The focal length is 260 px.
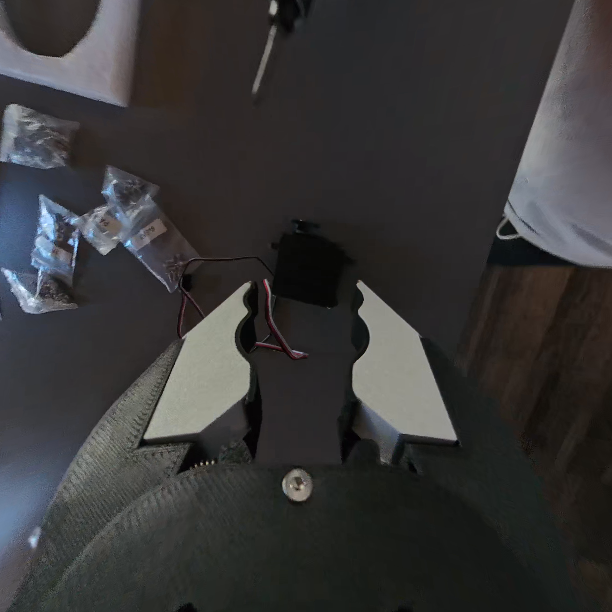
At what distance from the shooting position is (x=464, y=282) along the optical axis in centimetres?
15.9

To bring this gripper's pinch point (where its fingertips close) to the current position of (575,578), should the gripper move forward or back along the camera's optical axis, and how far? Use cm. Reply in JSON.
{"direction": "forward", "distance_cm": 121.5}

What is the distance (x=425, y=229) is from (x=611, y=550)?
2282mm

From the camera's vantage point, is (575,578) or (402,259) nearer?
(402,259)

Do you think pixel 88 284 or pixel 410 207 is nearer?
pixel 410 207

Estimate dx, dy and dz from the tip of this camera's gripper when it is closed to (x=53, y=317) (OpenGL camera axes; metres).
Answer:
(-0.224, -0.025, -0.075)

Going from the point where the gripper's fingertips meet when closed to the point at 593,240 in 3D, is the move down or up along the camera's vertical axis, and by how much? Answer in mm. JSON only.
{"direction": "up", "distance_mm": 32}

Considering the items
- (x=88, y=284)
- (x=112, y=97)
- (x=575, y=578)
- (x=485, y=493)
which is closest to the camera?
(x=485, y=493)

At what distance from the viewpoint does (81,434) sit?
25.8 cm

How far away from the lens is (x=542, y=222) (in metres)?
0.210

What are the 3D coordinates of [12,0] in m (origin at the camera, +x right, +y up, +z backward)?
(-0.193, 0.200, -0.169)

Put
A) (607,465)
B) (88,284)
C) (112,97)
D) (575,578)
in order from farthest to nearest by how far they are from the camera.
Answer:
(575,578) → (607,465) → (88,284) → (112,97)

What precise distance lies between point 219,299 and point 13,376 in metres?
0.246

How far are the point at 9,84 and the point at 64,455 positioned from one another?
33.0cm

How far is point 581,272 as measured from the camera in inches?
40.67

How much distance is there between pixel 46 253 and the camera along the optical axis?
210 mm

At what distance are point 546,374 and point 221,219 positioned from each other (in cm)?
155.4

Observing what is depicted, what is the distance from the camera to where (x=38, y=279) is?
0.214m

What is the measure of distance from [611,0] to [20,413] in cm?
52.6

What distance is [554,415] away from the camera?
1.201 m

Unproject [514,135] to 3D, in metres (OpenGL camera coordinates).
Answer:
(0.112, 0.091, -0.138)

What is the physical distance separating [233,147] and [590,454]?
75.59 inches

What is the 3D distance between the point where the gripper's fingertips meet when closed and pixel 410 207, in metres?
0.078

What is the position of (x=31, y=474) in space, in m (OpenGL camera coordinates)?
(-0.309, -0.190, -0.289)

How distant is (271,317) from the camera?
18.7 cm

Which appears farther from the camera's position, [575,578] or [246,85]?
[575,578]

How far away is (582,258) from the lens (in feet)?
0.740
